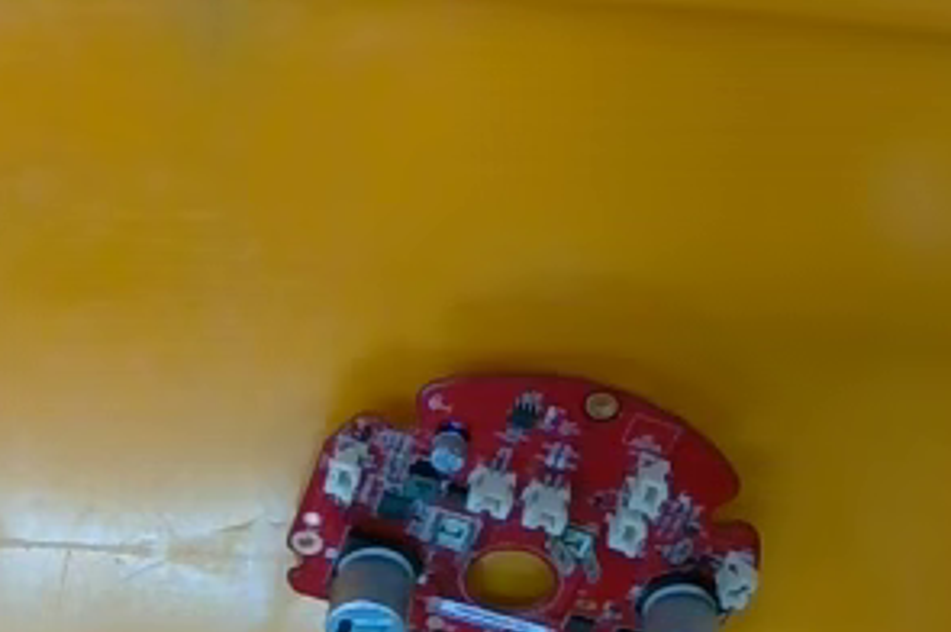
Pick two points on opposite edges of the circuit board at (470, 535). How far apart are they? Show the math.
True span: about 9.2 cm
Edges: (295, 524), (758, 553)
Apparent span = sqrt((758 - 295)^2 + (553 - 524)^2) = 464 px
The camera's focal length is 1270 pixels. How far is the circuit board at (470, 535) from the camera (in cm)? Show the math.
Depth = focal length * true span / apparent span = 1270 * 9.2 / 464 = 25.2 cm
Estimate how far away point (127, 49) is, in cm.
22.1
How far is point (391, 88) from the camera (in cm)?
22.6
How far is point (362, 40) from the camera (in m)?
0.223
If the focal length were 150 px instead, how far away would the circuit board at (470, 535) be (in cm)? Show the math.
Depth = focal length * true span / apparent span = 150 * 9.2 / 464 = 3.0 cm
